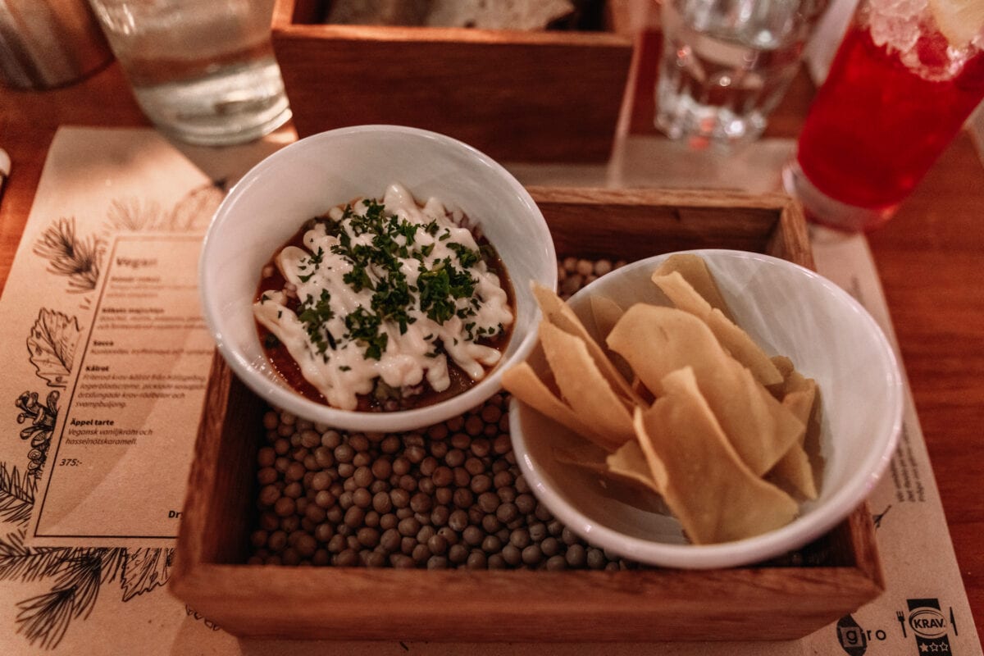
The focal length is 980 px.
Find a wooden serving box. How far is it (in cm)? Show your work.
Position in the image: (520, 591)
Endpoints: (175, 591), (864, 507)
Span in pixels = sqrt((864 - 175)^2 + (591 - 507)^2) = 694 px
True span: about 21.8 cm
Depth = focal length * true span / span in pixels = 980 * 21.8 / 694 = 30.8 cm
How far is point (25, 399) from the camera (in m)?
0.38
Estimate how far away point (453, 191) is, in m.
0.38
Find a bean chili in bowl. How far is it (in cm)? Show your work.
Position in the image: (384, 304)
Endpoints: (257, 320), (511, 290)
Span in pixels = sqrt((511 - 257)^2 + (320 - 290)^2) = 256 px
True span: about 8.8 cm
Depth = focal length * true span / span in pixels = 980 * 8.8 / 256 = 33.7 cm
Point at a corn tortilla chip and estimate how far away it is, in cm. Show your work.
Position in the image: (713, 379)
Endpoints: (626, 312), (788, 448)
Span in pixels = sqrt((788 - 626)^2 + (448 - 312)^2) = 212 px
True span: about 6.5 cm
Depth = focal length * true span / span in pixels = 980 * 6.5 / 212 = 30.0 cm
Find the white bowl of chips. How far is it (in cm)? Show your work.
Position in the image: (719, 424)
Endpoints: (512, 424), (899, 394)
Span in pixels = sqrt((899 - 512)^2 + (424 - 394)^2) = 388 px
True span: about 12.3 cm
Depth = focal length * true span / span in pixels = 980 * 12.3 / 388 = 31.1 cm
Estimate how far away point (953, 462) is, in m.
0.39
